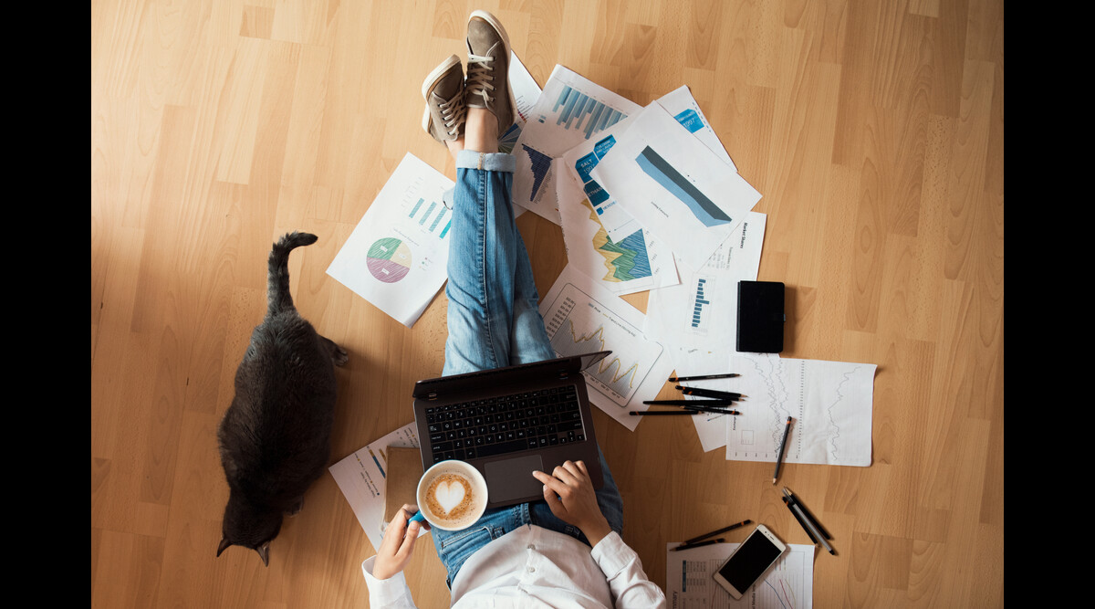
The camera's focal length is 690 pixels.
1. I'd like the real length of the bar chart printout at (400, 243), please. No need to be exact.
About 1 foot, I think.
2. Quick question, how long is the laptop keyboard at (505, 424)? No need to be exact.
My estimate is 1 foot.
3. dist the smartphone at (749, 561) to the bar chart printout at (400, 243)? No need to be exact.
Roughly 3 feet.
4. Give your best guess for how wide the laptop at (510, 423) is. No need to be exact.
1 foot wide.
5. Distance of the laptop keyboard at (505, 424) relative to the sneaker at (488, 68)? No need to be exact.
Roughly 2 feet.
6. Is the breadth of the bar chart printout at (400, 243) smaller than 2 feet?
yep
